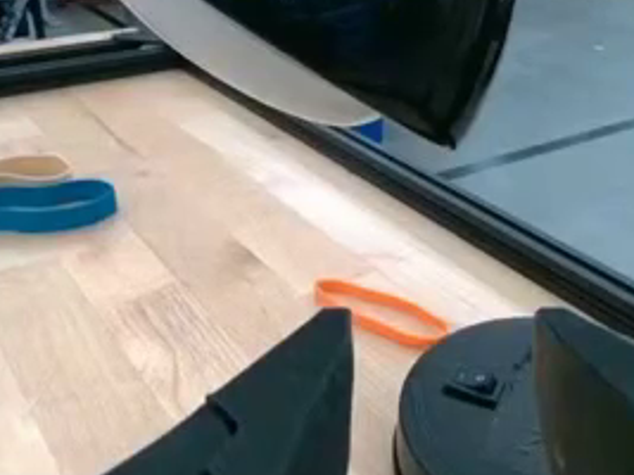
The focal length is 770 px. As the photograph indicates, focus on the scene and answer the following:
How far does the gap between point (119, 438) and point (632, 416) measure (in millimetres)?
273

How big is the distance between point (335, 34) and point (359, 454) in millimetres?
193

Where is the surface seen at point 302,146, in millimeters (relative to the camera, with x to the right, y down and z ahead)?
(-10, -69, 580)

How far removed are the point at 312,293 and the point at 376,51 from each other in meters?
0.254

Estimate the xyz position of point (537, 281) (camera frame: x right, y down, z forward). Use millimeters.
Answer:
(120, 24, 411)

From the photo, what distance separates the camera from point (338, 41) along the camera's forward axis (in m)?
0.161

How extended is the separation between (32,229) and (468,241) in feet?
0.851

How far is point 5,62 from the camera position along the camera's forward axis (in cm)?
72.1

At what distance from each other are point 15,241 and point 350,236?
196mm

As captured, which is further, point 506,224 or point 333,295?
point 506,224

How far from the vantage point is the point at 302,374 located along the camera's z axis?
8.3 centimetres

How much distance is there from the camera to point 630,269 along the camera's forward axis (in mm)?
1969

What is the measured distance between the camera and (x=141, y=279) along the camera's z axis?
421 mm

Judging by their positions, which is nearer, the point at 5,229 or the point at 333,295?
the point at 333,295

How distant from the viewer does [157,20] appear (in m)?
0.167

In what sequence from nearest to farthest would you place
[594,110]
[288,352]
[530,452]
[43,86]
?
1. [288,352]
2. [530,452]
3. [43,86]
4. [594,110]

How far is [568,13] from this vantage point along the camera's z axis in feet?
14.808

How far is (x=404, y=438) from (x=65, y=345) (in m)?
0.177

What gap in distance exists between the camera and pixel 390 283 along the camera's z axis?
1.356ft

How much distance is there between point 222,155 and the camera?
56.7cm

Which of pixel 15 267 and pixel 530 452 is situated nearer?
pixel 530 452

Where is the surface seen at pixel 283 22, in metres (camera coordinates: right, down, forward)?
(-0.007, -0.044, 0.157)

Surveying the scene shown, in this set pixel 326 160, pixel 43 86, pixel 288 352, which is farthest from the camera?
pixel 43 86
